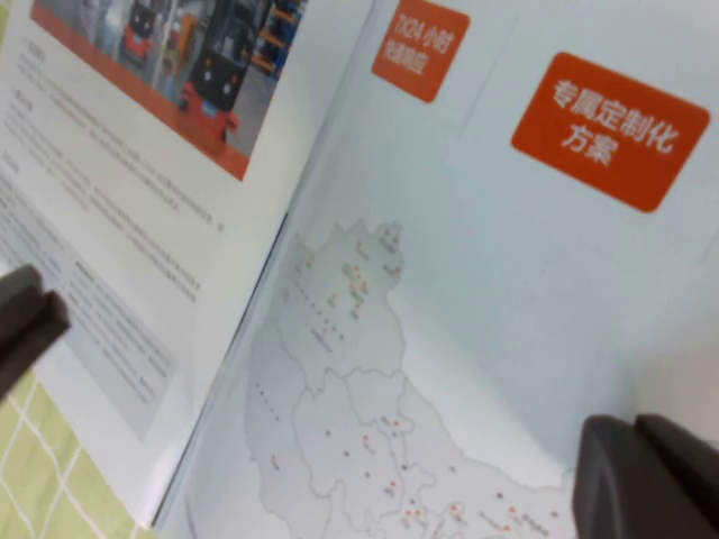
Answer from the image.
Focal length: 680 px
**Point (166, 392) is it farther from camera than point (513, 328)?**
yep

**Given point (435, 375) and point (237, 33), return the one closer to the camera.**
point (435, 375)

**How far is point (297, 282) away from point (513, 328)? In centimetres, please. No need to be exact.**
Around 8 cm.

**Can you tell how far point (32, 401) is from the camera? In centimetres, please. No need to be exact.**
Maybe 32 cm.

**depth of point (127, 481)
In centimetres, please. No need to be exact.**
It's 27 cm away.

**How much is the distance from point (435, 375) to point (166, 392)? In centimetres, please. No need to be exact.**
Roughly 12 cm in a straight line.

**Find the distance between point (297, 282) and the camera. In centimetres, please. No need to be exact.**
I'd estimate 21 cm.

